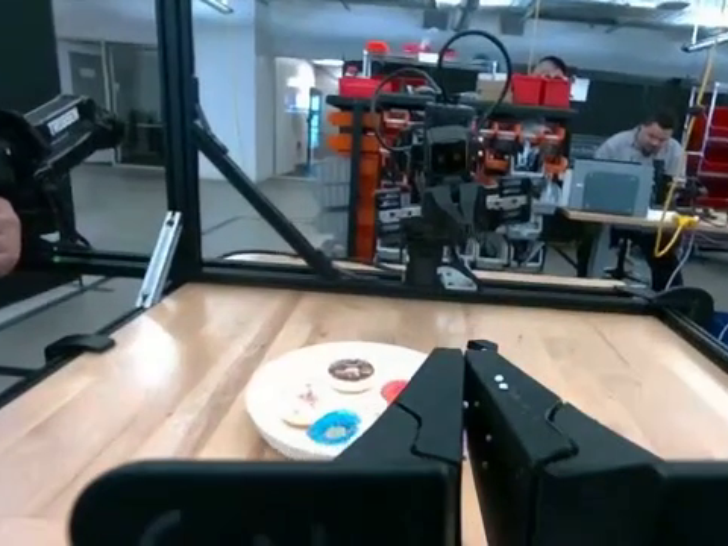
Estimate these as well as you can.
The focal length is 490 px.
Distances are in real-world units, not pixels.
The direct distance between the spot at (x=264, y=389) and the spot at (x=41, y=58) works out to 272 cm.
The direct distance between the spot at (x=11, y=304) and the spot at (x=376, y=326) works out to 260 cm.
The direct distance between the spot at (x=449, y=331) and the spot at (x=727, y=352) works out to 33 cm.
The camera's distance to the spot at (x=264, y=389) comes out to 43 cm.
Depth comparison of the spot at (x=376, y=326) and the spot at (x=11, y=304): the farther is the spot at (x=11, y=304).
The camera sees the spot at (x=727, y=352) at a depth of 54 cm.
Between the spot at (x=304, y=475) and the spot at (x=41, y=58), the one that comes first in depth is the spot at (x=304, y=475).
